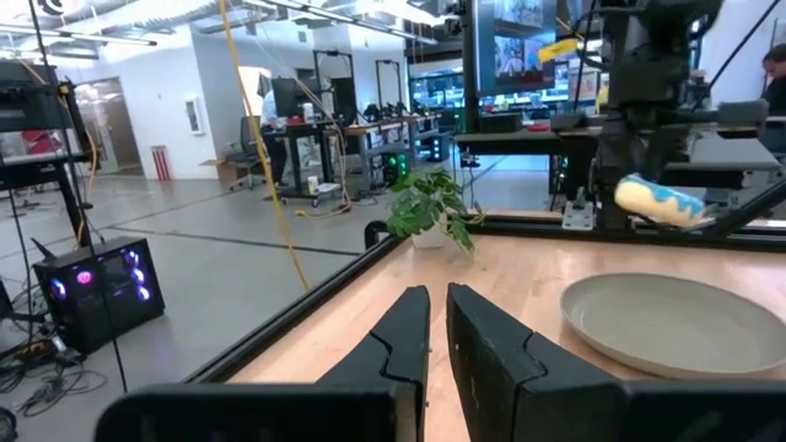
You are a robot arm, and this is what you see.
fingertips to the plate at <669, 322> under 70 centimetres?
Yep.
